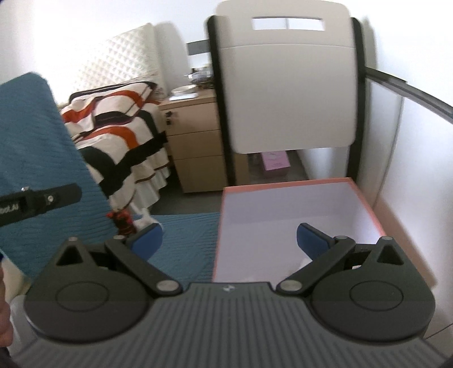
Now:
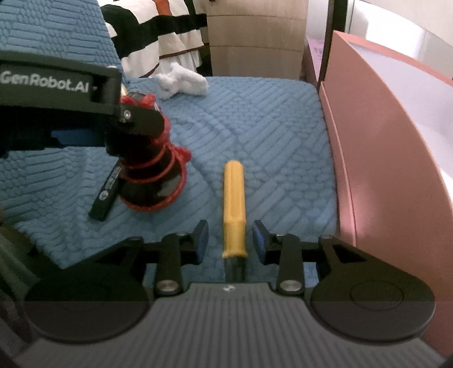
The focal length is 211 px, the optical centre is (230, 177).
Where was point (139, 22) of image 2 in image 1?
[116, 163]
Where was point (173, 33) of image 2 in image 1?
[142, 163]
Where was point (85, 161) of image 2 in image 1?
hidden
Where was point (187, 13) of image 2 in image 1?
[151, 137]
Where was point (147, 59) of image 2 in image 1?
[127, 191]
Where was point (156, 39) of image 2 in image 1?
[130, 171]
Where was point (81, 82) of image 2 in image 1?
on the gripper
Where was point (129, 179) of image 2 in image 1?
hidden
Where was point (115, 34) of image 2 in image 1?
[101, 178]
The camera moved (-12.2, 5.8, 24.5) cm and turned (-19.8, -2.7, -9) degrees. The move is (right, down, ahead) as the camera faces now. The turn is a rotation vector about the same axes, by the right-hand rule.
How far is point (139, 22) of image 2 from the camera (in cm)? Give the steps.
In image 1: (116, 163)
Lens distortion: too large to triangulate
Estimated depth ≈ 41.0 cm
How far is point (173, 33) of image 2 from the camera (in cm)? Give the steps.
In image 1: (142, 163)
Lens distortion: too large to triangulate
Estimated depth ≈ 54.1 cm
